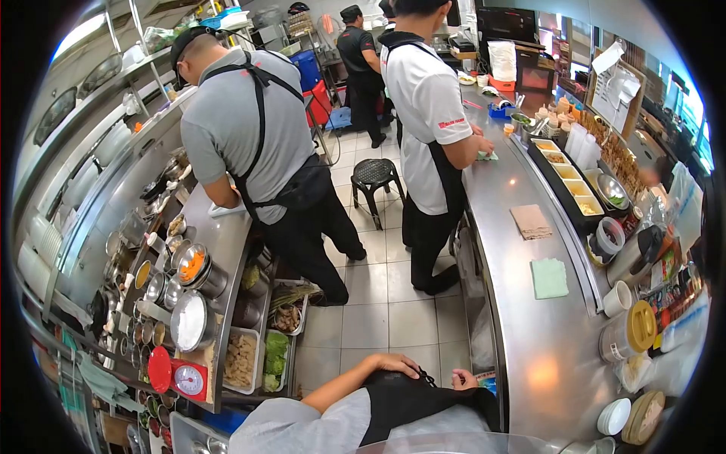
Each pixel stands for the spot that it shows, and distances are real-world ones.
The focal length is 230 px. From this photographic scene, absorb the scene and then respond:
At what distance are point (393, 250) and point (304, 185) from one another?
1.08 metres

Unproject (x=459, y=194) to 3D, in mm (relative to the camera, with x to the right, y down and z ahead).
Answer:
(371, -132, 872)

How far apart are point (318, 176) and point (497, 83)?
60.97 inches

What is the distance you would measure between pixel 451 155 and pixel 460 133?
0.321 feet

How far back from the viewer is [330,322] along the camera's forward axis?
1.47 meters

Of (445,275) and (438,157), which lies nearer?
(438,157)

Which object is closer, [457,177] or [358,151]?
[457,177]

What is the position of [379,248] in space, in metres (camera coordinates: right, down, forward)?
(0.096, 0.164, 1.806)

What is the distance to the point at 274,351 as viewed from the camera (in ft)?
3.44

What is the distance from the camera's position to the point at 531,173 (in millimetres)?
776

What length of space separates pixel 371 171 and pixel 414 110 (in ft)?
3.65

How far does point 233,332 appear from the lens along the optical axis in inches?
35.70

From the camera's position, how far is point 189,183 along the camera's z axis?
1.95 m

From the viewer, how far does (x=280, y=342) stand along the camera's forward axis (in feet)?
3.65

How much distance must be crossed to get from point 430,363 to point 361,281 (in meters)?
0.76

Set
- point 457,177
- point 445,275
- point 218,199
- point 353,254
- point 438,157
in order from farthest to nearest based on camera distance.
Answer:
point 353,254, point 445,275, point 457,177, point 438,157, point 218,199

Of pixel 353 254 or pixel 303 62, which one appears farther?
pixel 303 62

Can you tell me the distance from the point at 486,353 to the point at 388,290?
791 millimetres

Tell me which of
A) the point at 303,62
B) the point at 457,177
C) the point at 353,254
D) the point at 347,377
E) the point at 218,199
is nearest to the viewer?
the point at 347,377

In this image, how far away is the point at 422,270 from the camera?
1.35m

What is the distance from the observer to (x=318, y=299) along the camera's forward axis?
4.649 feet

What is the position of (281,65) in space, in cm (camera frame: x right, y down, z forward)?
(-27.9, -53.0, 58.7)

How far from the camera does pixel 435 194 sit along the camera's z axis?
84.7cm
